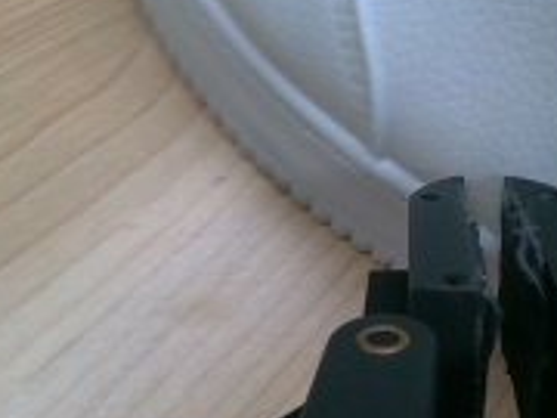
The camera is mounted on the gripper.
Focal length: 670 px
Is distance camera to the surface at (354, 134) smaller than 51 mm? no
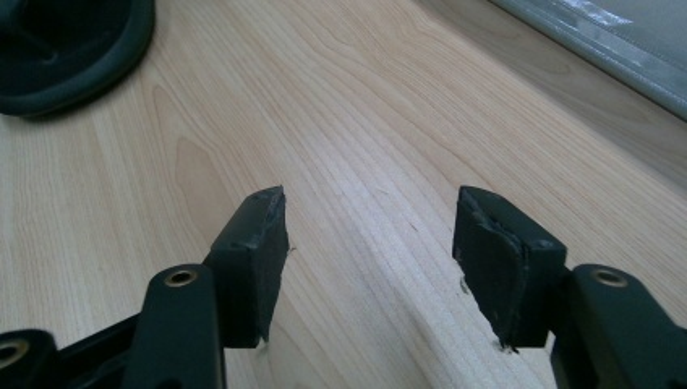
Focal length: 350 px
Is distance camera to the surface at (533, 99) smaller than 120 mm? no
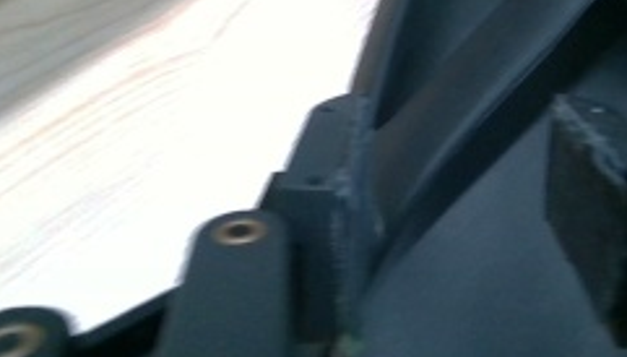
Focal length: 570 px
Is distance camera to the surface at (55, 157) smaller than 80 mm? no
